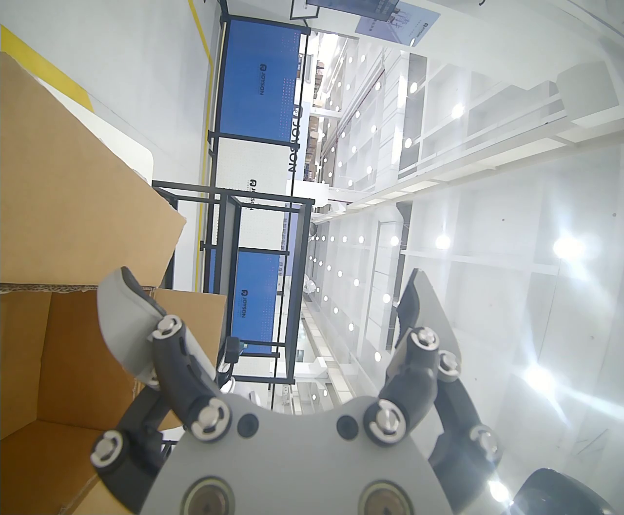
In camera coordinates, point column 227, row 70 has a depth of 107.5 in.
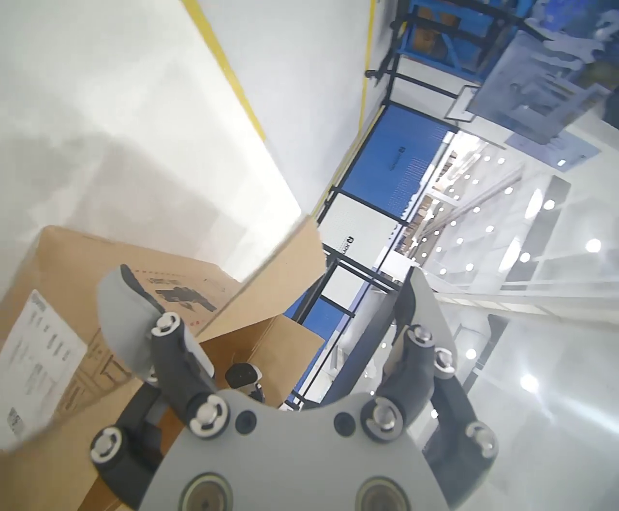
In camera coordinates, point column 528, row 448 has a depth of 108.3 in.
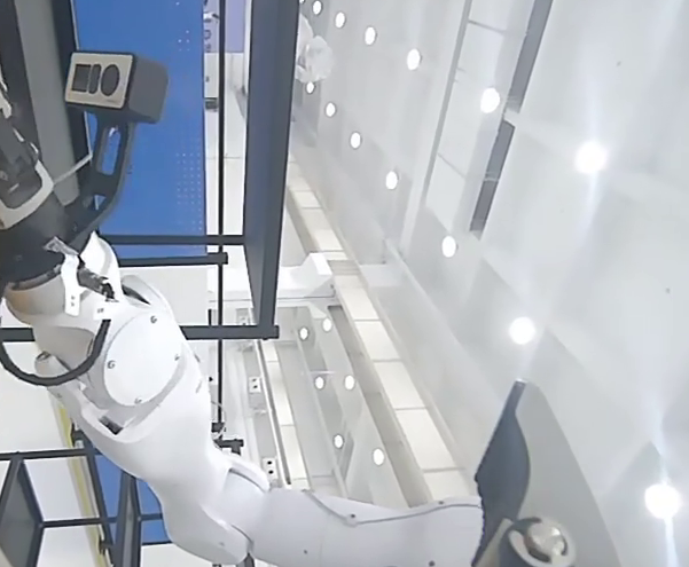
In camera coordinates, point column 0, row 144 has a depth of 9.9 in.
